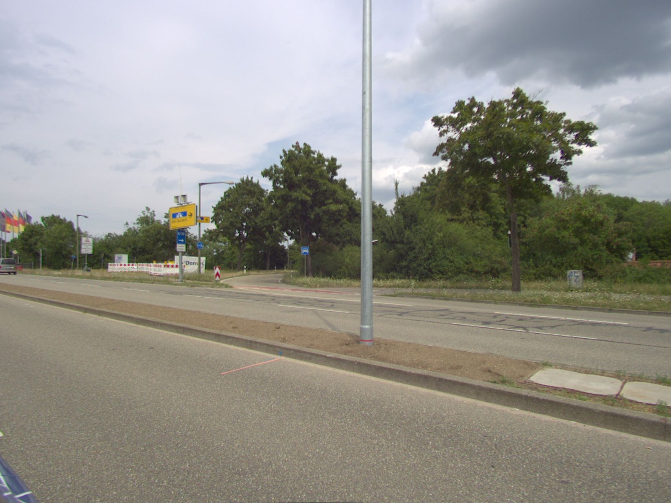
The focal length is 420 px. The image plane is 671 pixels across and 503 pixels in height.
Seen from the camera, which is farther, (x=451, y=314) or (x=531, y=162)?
(x=531, y=162)

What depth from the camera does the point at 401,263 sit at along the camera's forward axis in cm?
2999

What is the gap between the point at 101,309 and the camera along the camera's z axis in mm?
10851

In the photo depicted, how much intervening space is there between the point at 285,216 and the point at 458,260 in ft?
56.6

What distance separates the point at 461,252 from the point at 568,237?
5.99 m

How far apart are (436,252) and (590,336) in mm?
19255

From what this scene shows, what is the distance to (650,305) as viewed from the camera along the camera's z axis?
14097 millimetres

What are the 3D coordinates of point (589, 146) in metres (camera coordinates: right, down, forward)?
(9.38, -3.80, 15.81)

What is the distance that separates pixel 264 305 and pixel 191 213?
14519 mm

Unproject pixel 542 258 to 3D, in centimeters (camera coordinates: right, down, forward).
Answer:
(1191, 39, 2451)

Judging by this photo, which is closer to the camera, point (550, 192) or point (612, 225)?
point (550, 192)

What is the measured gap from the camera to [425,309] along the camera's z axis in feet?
43.3

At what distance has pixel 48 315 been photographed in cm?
1075

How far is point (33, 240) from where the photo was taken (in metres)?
73.8

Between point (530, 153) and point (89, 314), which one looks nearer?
point (89, 314)

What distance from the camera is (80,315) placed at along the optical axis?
1045 cm

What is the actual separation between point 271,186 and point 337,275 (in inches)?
372

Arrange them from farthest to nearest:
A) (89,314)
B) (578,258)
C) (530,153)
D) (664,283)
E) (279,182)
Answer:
(279,182)
(578,258)
(664,283)
(530,153)
(89,314)

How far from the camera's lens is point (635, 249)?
22837mm

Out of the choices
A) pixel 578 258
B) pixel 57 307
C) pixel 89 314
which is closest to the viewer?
pixel 89 314

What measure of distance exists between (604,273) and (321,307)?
16420mm

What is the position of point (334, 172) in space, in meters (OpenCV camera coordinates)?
(-0.08, -7.01, 38.20)

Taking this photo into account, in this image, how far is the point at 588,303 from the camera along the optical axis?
15321 millimetres
